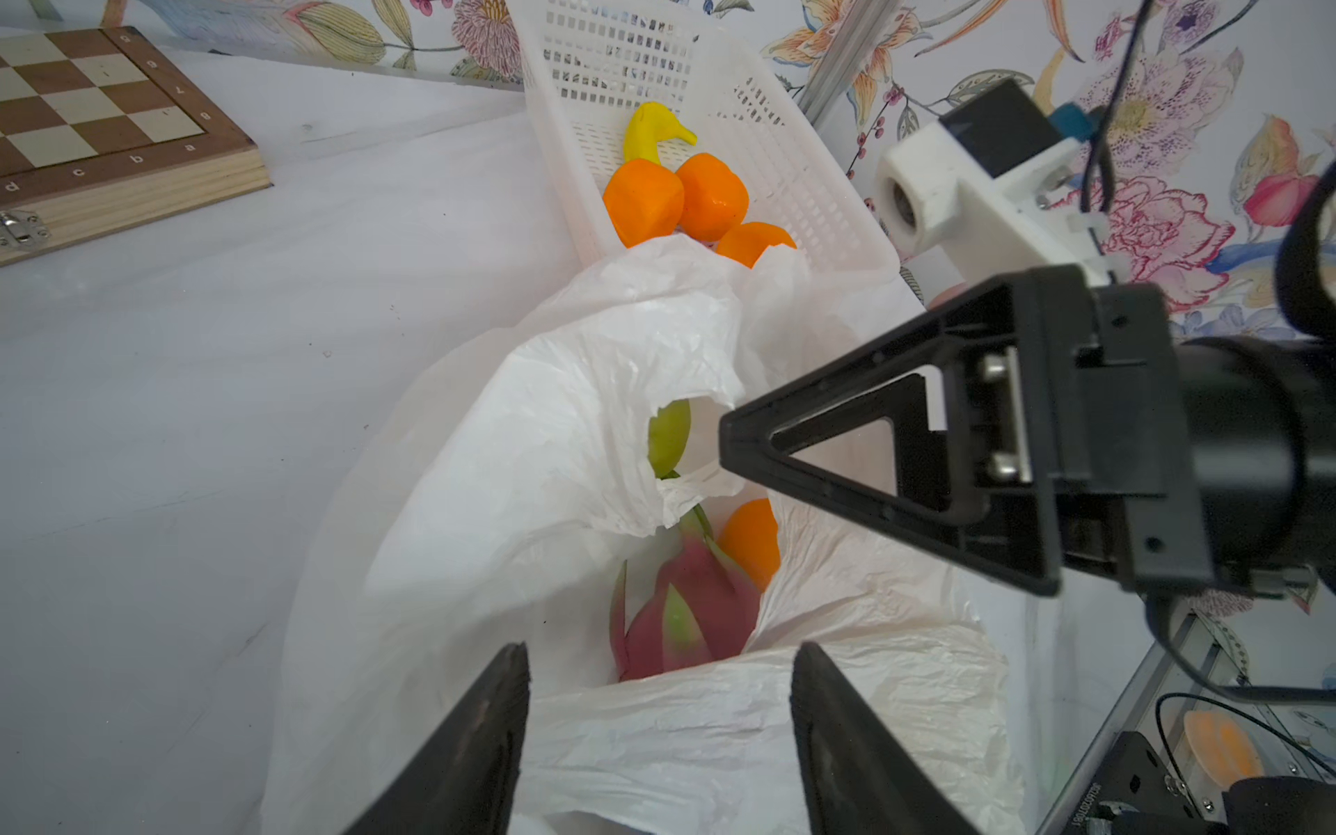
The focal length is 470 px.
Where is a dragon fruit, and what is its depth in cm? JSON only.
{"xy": [693, 624], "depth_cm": 20.3}
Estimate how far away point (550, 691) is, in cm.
24.3
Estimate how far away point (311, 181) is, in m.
0.34
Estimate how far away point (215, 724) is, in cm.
19.4
